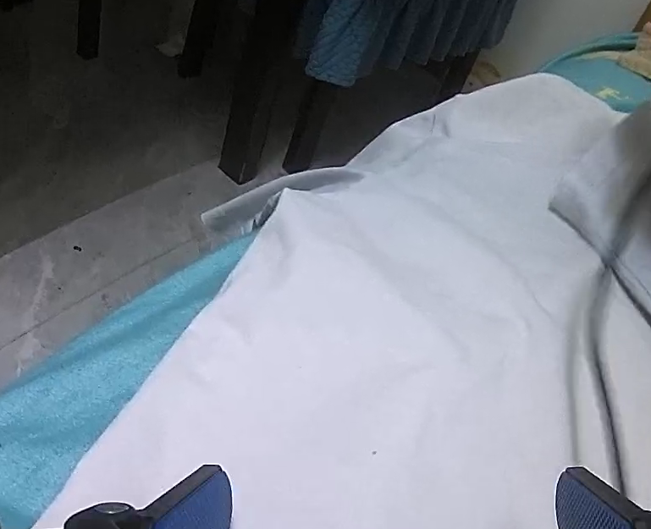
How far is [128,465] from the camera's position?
0.575 feet

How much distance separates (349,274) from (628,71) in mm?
523

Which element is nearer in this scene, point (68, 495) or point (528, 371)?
point (68, 495)

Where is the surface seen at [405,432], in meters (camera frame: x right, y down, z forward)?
(0.027, 0.057, 0.208)

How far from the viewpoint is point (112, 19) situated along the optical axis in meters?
1.17

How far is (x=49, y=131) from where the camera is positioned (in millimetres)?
891

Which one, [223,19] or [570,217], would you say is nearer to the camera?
[570,217]

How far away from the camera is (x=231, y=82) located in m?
1.10

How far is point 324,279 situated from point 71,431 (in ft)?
0.37

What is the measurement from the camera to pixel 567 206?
326 millimetres

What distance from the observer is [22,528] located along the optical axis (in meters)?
0.16

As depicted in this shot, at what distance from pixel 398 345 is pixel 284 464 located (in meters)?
0.07

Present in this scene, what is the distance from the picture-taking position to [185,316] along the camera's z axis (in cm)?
24.5

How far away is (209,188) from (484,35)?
52.8cm

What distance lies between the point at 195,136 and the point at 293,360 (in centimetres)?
81.8

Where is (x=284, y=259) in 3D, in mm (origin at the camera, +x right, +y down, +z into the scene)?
(-17, -2, 251)

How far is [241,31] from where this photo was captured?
1.16m

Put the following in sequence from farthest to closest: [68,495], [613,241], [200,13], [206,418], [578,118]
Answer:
[200,13]
[578,118]
[613,241]
[206,418]
[68,495]

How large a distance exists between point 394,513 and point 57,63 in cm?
106.6

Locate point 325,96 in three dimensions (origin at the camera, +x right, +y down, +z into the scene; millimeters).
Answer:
(-3, -245, 898)

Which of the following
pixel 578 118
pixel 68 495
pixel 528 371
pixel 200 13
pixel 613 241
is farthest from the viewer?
pixel 200 13

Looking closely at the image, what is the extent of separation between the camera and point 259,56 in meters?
0.81

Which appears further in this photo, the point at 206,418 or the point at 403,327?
the point at 403,327
